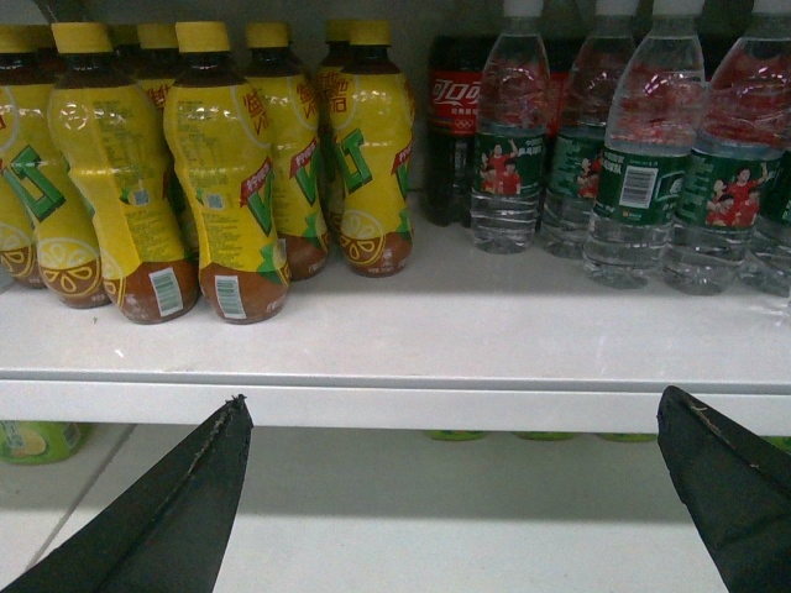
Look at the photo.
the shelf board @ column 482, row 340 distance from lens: 15 in
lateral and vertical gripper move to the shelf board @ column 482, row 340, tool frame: right by 2 in, then down by 6 in
